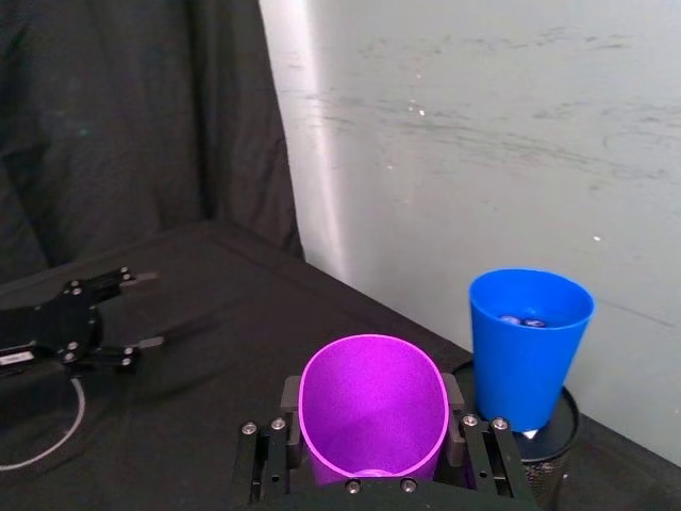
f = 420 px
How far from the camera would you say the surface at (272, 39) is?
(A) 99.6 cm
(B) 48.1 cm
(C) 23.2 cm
A
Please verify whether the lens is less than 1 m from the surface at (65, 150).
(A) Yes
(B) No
A
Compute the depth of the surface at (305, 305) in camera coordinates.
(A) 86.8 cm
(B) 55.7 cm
B
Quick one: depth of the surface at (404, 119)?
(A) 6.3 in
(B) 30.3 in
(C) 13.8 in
B
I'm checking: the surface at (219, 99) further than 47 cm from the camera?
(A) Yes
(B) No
A
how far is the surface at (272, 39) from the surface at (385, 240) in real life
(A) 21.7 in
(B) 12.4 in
A
